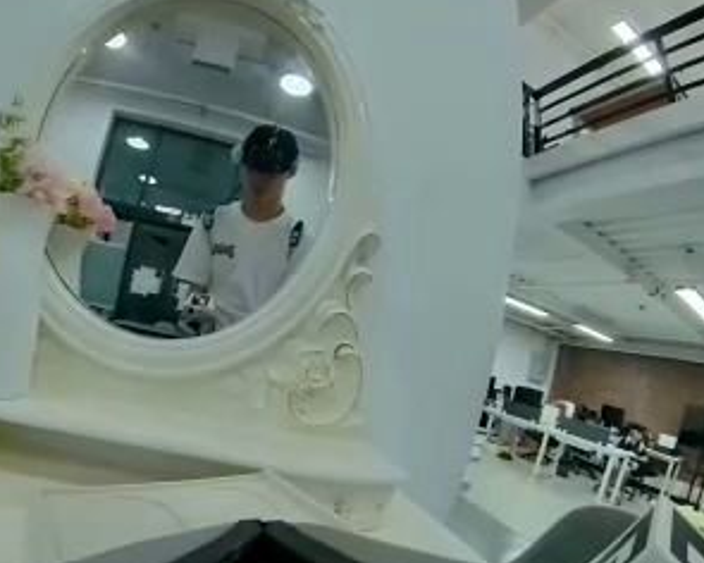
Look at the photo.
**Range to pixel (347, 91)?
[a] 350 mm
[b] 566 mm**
[b]

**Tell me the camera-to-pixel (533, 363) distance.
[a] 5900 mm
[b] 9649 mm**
[a]

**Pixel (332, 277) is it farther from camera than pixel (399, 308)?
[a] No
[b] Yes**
[a]

